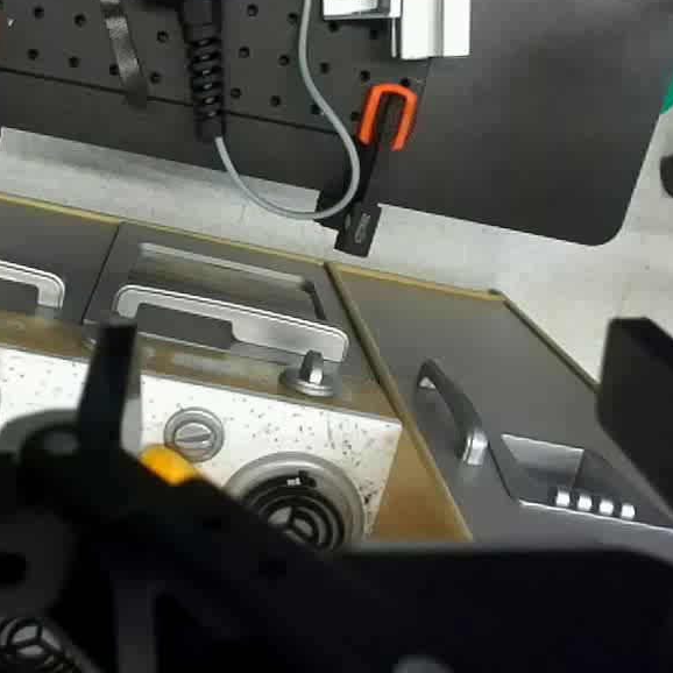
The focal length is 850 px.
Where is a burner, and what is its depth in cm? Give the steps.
Position in the image: (290, 502)
Edge pixels: (265, 480), (345, 540)
Size in the image = √((345 - 265)² + (540 - 480)²) = 100 px
Physical size ≈ 8.9 cm
Distance = focal length × physical size / size in the image = 850 × 8.9 / 100 = 75.7 cm
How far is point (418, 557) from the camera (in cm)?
9.6
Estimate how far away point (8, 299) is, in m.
0.817
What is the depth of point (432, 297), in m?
1.135
